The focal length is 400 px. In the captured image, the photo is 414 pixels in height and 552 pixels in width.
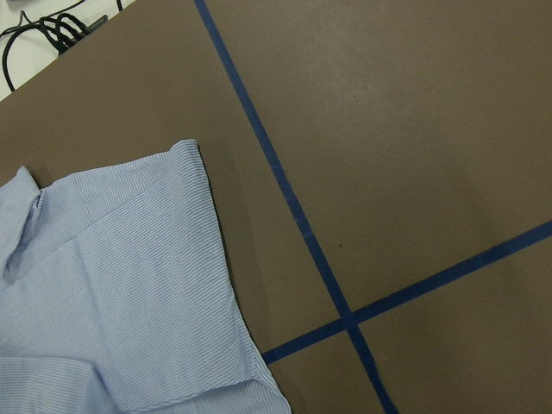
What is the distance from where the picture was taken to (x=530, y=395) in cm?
27.6

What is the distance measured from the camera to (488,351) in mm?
288

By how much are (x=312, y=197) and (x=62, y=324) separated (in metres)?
0.287

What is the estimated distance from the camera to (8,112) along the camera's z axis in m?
0.478

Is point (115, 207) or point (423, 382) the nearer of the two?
point (423, 382)

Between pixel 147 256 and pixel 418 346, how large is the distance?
25.4 centimetres

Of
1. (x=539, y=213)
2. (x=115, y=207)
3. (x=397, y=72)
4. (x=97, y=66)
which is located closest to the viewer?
(x=539, y=213)

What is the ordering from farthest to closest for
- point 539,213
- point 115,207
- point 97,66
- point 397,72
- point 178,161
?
point 97,66, point 115,207, point 178,161, point 397,72, point 539,213

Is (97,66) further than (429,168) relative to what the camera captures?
Yes

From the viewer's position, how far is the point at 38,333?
1.355 ft

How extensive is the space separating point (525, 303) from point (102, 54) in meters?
0.472

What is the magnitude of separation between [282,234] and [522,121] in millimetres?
209

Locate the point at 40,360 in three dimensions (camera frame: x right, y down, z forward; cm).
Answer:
(-24.2, 15.8, 40.7)

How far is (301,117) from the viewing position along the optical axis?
36.1 cm

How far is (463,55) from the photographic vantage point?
32.5 cm

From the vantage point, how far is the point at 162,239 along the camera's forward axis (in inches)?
15.12

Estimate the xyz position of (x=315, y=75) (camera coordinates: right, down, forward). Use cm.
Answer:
(3.5, -11.9, 36.3)

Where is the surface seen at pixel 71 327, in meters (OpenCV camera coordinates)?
(-0.208, 0.123, 0.402)

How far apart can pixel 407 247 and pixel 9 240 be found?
1.335 ft

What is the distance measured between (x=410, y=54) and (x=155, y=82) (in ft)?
0.831

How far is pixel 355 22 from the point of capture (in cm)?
35.9

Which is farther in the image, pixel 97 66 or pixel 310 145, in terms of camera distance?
pixel 97 66

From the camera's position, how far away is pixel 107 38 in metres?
0.447
